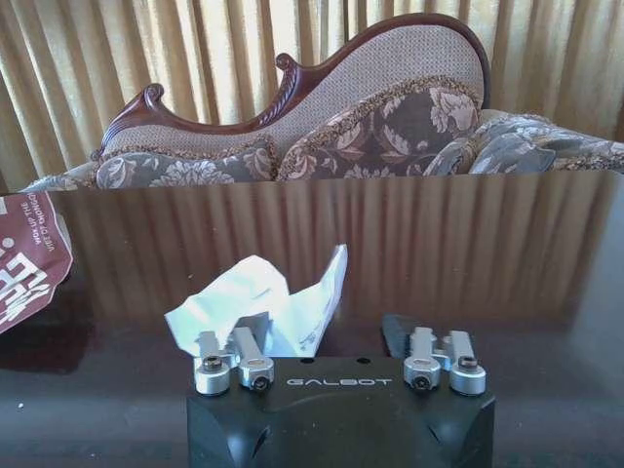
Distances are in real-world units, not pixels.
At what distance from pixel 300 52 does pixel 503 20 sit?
1.029 metres

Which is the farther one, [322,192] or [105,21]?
[105,21]

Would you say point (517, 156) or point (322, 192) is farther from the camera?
point (517, 156)

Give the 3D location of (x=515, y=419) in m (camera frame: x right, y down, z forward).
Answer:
(0.092, 0.081, 0.167)

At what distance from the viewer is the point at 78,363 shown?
0.210 meters

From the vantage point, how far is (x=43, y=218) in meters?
0.264

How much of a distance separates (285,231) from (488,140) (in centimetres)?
108.5

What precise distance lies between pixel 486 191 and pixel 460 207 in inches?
2.29

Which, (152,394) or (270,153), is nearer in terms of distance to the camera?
(152,394)

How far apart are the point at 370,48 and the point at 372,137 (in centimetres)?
40.9

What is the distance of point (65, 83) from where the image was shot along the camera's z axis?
2.127m

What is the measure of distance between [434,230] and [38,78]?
2.528m

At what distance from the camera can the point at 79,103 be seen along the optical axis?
2.180m

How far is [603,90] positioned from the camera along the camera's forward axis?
6.545 feet

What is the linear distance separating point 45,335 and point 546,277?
33.0 cm

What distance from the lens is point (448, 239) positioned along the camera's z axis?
0.322 meters

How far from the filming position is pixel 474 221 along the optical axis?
348 millimetres

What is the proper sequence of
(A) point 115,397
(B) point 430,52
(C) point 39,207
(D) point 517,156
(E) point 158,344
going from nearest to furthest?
(A) point 115,397 → (E) point 158,344 → (C) point 39,207 → (D) point 517,156 → (B) point 430,52

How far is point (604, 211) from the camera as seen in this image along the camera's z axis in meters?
0.355

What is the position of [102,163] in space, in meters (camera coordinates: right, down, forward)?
(-0.792, -0.284, 1.468)

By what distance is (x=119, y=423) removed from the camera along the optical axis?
0.571ft

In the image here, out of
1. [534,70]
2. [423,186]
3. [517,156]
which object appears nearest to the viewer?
[423,186]

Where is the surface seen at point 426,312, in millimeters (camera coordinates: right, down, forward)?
(74, 48, 238)
